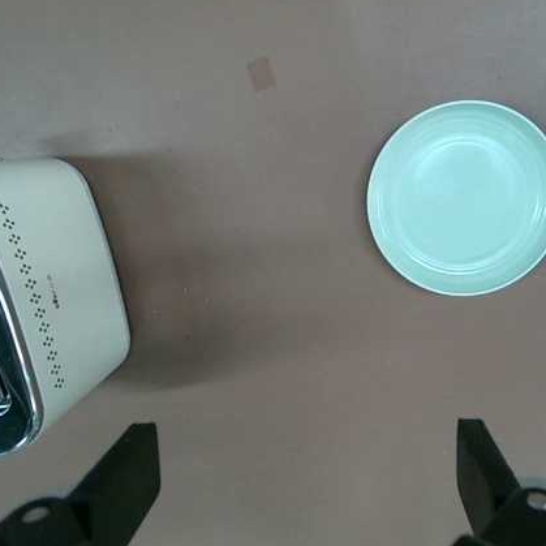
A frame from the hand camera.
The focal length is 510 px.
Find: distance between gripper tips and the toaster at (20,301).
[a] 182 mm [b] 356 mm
b
